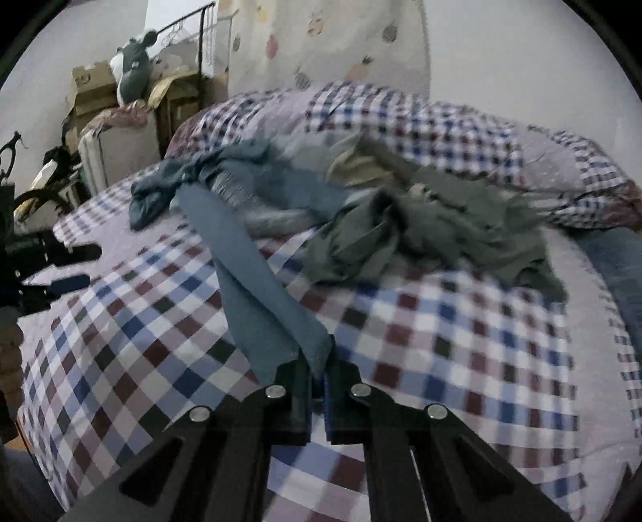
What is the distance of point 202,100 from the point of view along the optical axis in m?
1.048

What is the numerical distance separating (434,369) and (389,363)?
4.5 centimetres

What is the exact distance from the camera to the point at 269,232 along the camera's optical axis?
36.0 centimetres

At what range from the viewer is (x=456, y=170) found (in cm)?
53.4

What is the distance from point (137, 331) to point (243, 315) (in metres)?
0.147

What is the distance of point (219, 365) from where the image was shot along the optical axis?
0.649 feet

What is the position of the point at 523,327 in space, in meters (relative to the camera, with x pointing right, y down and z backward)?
(0.276, 0.065, -0.240)

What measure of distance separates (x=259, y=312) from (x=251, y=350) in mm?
26

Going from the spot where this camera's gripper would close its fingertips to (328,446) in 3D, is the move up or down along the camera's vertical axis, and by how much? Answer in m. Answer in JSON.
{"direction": "down", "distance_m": 0.086}

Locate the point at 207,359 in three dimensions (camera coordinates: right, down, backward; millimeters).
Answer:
(-99, 73, -201)

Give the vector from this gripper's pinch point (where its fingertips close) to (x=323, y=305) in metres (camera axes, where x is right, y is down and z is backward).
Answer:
(0.006, -0.009, -0.131)

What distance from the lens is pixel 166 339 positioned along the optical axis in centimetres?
20.6

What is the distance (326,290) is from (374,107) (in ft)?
1.898

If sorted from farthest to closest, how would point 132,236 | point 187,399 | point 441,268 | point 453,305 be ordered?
point 132,236 > point 441,268 > point 453,305 > point 187,399

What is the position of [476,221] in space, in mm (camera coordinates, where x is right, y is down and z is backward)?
(254, -92, -326)

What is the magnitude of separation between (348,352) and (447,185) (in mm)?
401

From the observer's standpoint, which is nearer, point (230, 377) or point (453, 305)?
point (230, 377)

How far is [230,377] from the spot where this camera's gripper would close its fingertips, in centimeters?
10.6

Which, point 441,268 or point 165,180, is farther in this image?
point 165,180

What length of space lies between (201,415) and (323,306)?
0.661 feet

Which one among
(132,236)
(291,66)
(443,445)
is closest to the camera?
(443,445)

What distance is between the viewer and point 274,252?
33.5 centimetres

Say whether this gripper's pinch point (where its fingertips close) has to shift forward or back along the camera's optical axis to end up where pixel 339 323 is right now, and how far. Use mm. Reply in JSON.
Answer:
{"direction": "forward", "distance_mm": 113}

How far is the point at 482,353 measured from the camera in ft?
0.708

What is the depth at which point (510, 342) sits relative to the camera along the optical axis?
0.226 meters

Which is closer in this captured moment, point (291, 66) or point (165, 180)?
point (165, 180)

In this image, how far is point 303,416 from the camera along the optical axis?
2.87 inches
